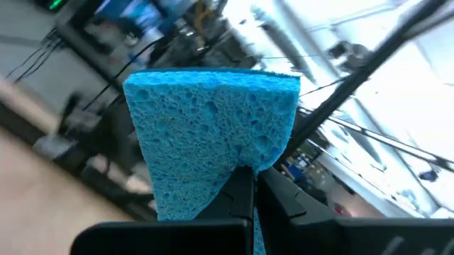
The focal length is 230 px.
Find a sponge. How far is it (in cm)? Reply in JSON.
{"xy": [213, 114], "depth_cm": 9.5}
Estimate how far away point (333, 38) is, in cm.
351.4
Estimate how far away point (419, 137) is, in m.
3.598
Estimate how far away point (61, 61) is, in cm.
298.7
